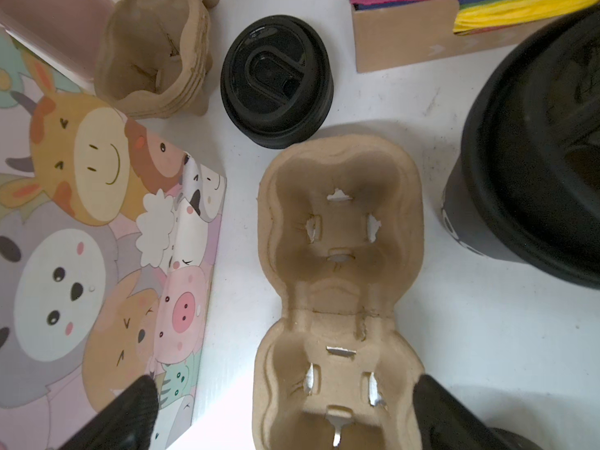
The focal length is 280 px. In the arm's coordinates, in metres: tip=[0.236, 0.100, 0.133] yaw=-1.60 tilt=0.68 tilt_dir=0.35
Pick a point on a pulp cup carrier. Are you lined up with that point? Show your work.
Pulp cup carrier: at (337, 271)
Where the gripper would land if lowered straight down: (320, 340)
Offset right in the picture ≈ 0.011 m
Offset up in the picture ≈ 0.041 m
Picture right, in the arm's axes = (cos(yaw), sin(yaw)) = (cos(-1.60), sin(-1.60)) = (-0.029, -1.000)
Picture up, in the arm's axes = (-sin(yaw), cos(yaw)) = (1.000, -0.029)
Move = offset right × picture right + offset up × picture up = 0.011 × (-0.029, -1.000) + 0.041 × (1.000, -0.029) = (0.041, -0.012) m
Goal = tip + move = (0.236, 0.100) + (0.041, -0.012) = (0.277, 0.088) m
Length of the move = √(0.041² + (-0.012)²) = 0.043 m
Lined up (within 0.02 m)? 0.043 ≥ 0.02, so no
